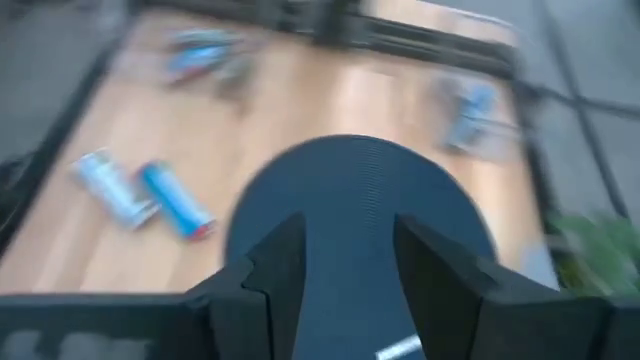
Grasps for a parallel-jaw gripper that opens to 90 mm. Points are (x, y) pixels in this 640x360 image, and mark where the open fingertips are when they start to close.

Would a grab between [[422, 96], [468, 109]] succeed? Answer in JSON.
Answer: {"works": false, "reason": "finger_hits_object"}

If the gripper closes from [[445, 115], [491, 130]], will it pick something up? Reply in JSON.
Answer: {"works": true}

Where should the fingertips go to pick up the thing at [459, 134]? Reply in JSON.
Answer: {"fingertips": [[447, 120], [488, 117]]}

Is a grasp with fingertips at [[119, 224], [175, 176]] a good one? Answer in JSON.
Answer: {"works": true}

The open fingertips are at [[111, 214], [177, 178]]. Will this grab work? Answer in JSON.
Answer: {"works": true}

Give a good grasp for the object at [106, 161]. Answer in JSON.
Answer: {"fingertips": [[113, 216], [174, 173]]}

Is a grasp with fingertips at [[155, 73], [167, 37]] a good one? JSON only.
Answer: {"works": false, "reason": "misses"}

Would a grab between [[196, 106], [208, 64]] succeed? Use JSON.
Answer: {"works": false, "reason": "finger_hits_object"}

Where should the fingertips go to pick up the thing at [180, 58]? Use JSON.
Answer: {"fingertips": [[210, 78], [256, 66]]}

